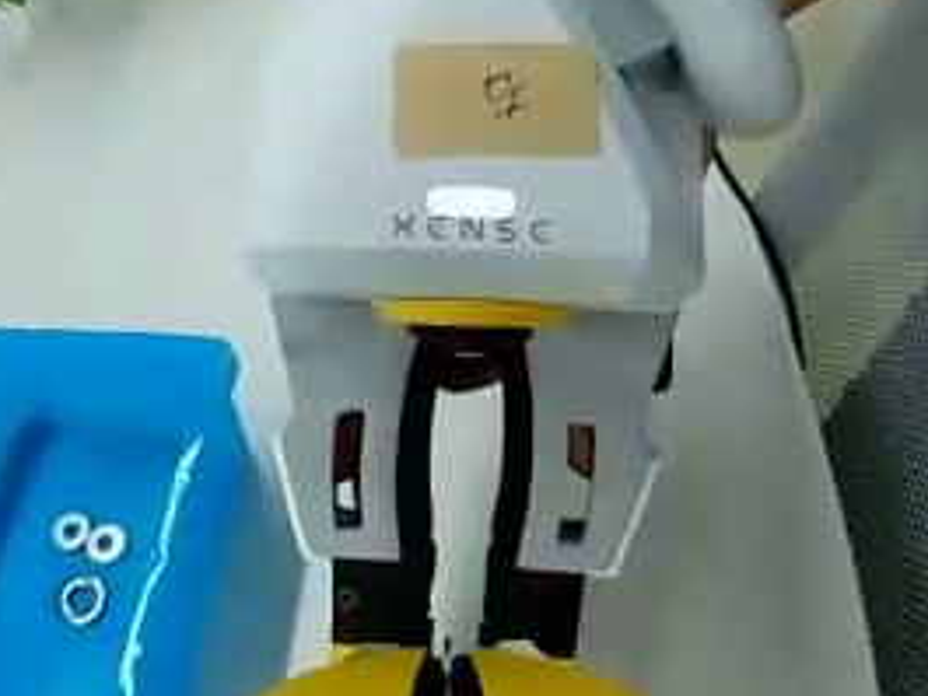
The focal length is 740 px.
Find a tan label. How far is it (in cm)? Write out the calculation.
Location: (499, 99)
Endpoints: (393, 101), (600, 101)
Size in the image = 600 − 393 = 207 px
Real size ≈ 2.5 cm
Distance = focal length × real size ÷ size in the image = 740 × 2.5 ÷ 207 = 8.9 cm
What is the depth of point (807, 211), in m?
0.35
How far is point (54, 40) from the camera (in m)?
0.58
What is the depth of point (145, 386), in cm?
25.2
